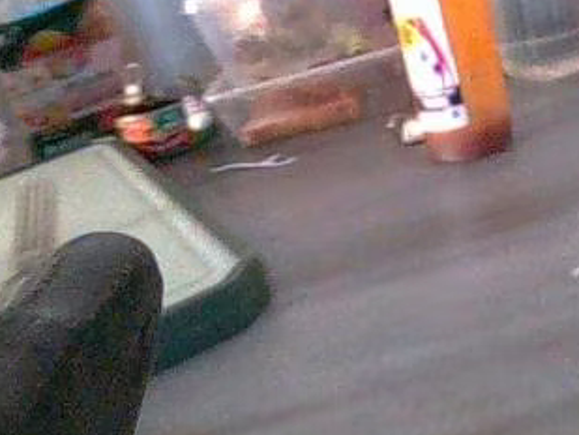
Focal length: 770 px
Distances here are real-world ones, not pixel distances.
Determine the distance from point x=203, y=32 to point x=302, y=25.
Answer: 0.07 m
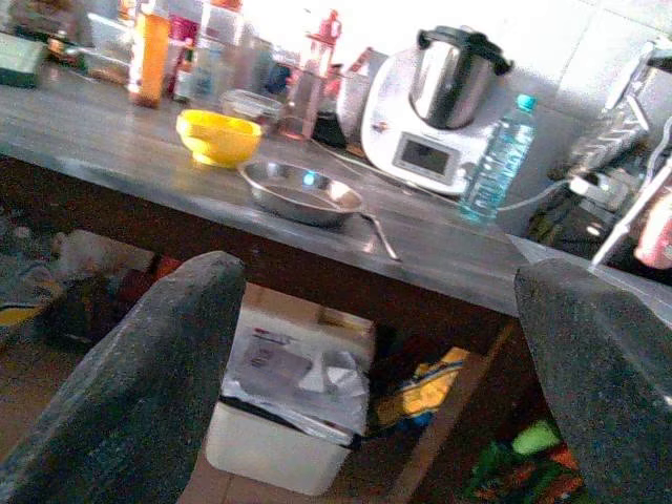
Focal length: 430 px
Determine the distance from point x=594, y=137 to point x=615, y=408.
Answer: 1.07 m
